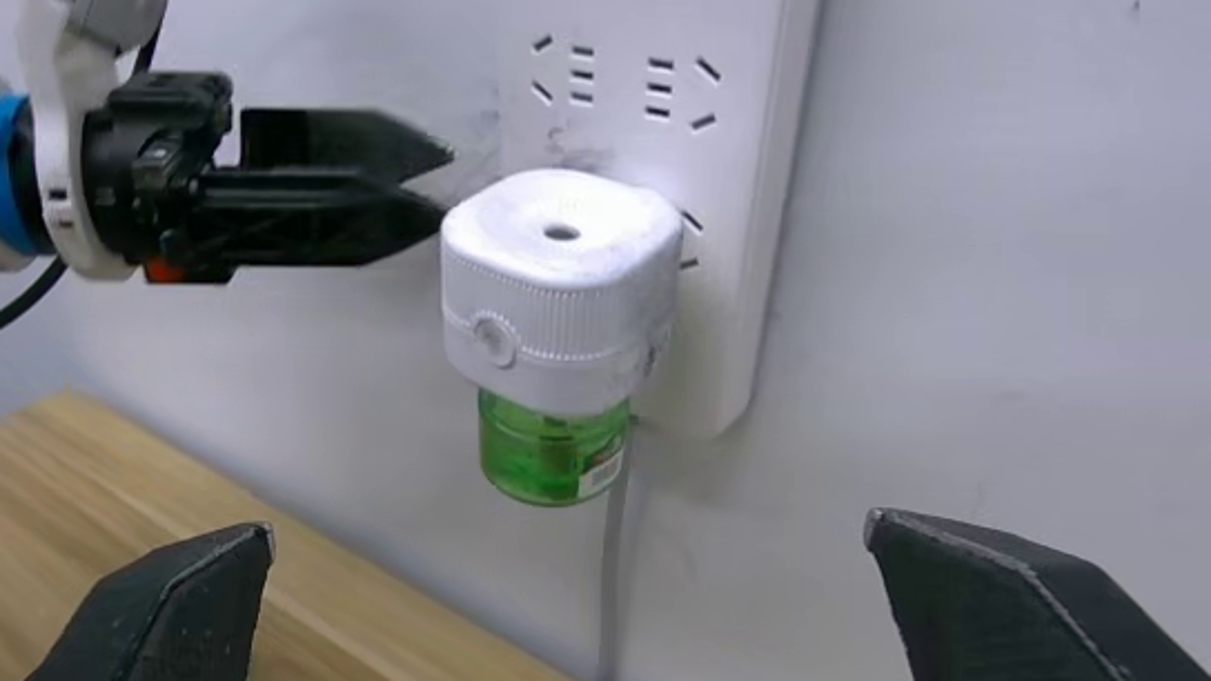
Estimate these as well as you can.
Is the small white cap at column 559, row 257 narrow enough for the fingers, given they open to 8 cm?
Yes

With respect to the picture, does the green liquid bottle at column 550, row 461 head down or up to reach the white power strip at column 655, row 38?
Up

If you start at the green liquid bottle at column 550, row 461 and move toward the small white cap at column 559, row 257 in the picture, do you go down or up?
Up

